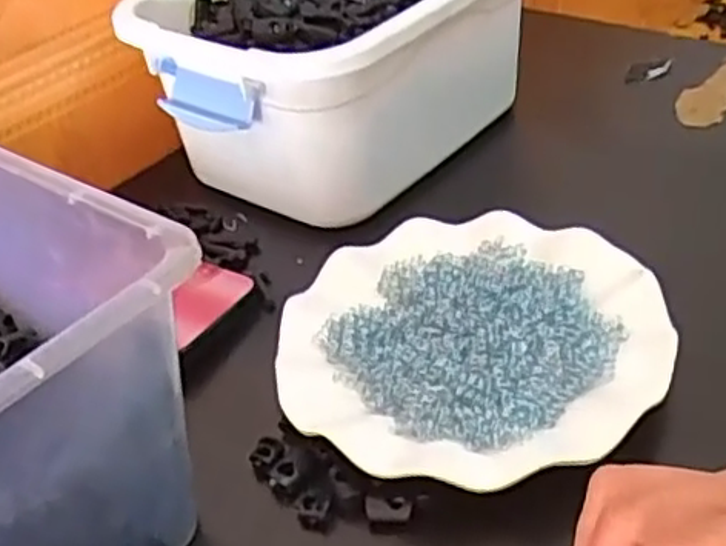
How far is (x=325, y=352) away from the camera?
1.451 ft

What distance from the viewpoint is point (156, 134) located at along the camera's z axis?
61.0cm

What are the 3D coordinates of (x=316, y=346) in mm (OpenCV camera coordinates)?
(-23, 36, 443)

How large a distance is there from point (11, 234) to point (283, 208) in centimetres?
20.1

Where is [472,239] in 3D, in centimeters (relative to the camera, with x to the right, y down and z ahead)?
(6.0, -1.8, 49.0)

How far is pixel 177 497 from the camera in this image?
0.37 metres

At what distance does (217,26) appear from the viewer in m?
0.56

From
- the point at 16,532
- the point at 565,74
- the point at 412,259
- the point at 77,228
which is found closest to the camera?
the point at 16,532

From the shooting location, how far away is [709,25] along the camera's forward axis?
3.959ft

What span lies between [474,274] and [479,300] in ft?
0.07

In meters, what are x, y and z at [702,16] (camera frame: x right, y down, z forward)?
(0.461, -0.348, 1.226)

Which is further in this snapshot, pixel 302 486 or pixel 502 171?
pixel 502 171

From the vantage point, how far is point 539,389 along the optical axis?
40.6 cm

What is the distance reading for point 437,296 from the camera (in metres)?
0.45

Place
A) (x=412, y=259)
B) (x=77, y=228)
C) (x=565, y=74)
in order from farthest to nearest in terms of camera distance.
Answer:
(x=565, y=74) > (x=412, y=259) > (x=77, y=228)

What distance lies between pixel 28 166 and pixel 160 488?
0.14m

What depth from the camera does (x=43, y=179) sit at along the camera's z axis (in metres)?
0.35

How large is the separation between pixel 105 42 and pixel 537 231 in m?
0.30

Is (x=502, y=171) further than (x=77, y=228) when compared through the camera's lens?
Yes

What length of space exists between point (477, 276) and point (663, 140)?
215mm

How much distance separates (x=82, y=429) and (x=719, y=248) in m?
0.48

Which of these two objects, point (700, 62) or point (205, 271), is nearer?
point (205, 271)

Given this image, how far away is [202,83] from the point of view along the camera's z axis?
0.53 meters
